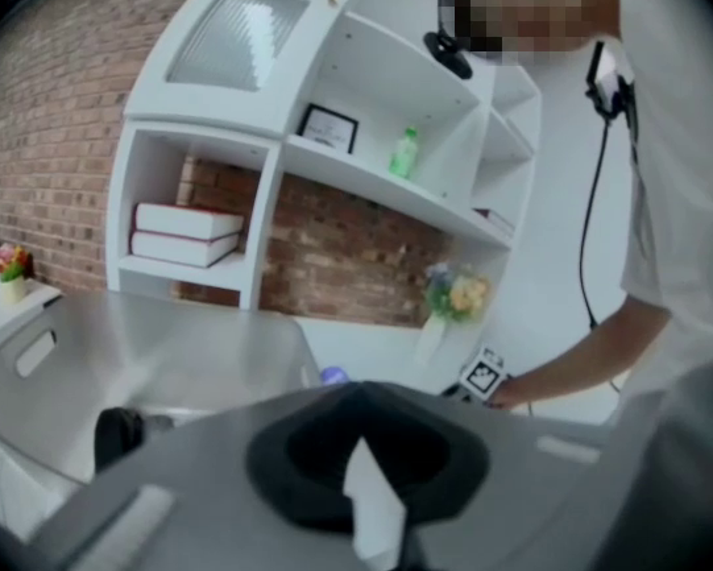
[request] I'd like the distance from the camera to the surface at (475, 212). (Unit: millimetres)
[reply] 440mm
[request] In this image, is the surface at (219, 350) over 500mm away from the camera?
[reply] No
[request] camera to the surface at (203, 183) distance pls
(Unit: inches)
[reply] 18.3in
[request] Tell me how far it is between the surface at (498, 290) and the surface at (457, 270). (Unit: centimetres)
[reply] 15.7cm
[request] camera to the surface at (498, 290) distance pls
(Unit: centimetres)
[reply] 58.0cm
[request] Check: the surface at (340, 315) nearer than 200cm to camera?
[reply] Yes
